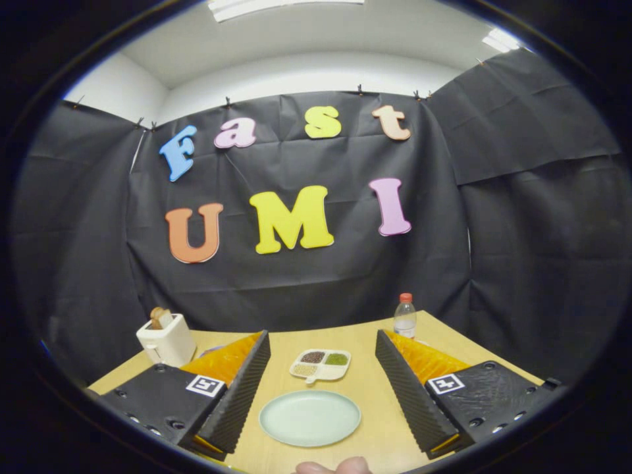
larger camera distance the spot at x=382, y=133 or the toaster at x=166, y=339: The spot at x=382, y=133
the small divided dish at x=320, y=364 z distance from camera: 50.7 cm
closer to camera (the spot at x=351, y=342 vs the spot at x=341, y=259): The spot at x=351, y=342
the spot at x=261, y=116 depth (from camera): 91.2 cm
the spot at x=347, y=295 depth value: 92.0 cm
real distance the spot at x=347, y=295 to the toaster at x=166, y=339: 76.1 cm
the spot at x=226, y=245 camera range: 89.2 cm
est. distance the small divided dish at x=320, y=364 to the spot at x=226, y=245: 67.6 cm
